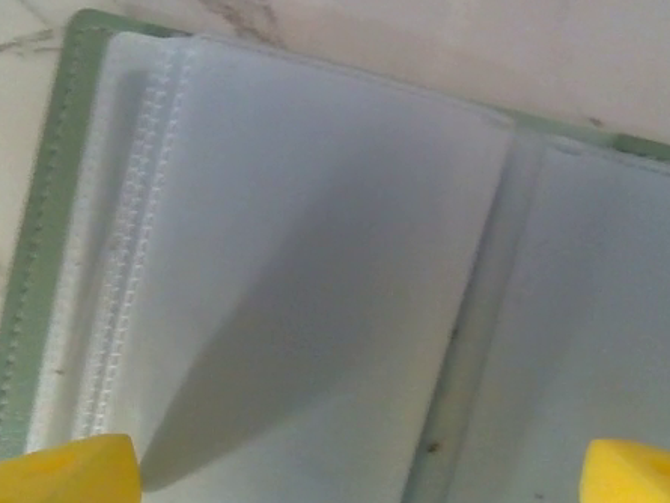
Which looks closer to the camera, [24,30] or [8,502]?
[8,502]

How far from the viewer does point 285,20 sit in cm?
11.1

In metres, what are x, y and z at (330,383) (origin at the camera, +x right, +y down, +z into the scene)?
(-0.001, 0.022, 0.100)

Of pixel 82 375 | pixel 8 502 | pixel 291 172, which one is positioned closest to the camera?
pixel 8 502

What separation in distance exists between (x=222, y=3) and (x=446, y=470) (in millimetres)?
95

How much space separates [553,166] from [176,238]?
0.065 m

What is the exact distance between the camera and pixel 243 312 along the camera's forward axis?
99 mm

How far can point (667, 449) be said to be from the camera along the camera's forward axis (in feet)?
0.323

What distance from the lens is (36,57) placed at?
12.0cm

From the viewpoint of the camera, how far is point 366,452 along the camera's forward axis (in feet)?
0.333

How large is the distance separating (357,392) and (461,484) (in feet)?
0.083

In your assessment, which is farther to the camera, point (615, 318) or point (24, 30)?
point (24, 30)

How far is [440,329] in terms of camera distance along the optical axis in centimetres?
10.0

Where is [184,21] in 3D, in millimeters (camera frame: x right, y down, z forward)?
(-29, -44, 114)

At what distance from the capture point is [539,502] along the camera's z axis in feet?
0.337

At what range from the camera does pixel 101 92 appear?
4.56 inches

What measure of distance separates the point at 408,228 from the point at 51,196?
7.4 cm

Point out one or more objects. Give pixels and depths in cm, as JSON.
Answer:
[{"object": "grey-green card holder", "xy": [38, 252], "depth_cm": 12.2}]
